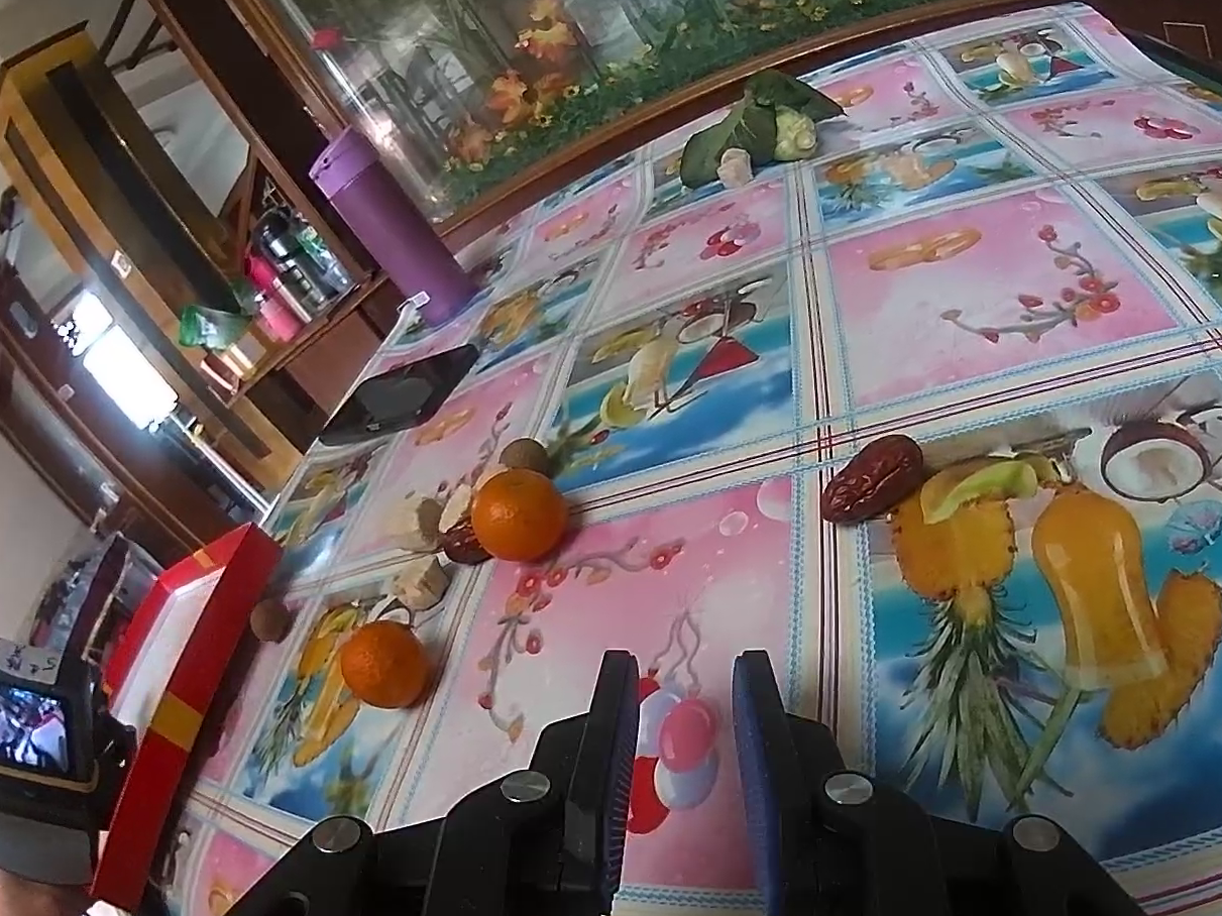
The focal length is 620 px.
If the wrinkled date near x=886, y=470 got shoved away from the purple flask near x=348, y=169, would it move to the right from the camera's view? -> Yes.
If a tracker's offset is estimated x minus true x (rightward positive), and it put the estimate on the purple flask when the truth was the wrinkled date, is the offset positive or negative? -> Negative.
